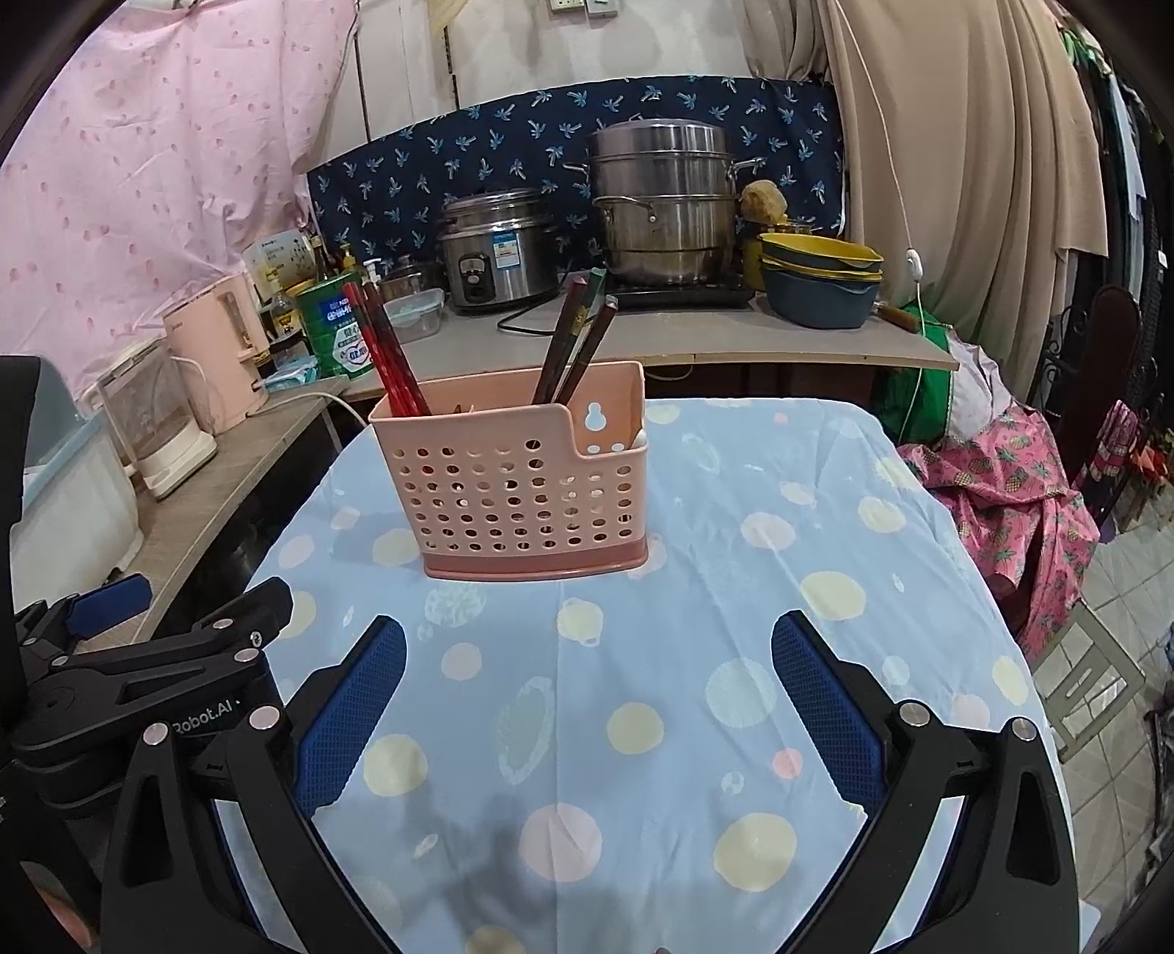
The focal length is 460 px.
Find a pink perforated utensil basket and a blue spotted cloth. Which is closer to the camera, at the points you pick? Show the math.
Pink perforated utensil basket: at (511, 488), depth ≈ 30.1 cm
Blue spotted cloth: at (588, 766), depth ≈ 23.1 cm
Compare the depths: 23.1 < 30.1
Closer: blue spotted cloth
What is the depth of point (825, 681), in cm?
7.5
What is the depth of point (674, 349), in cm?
63.5
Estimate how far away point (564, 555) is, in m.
0.340
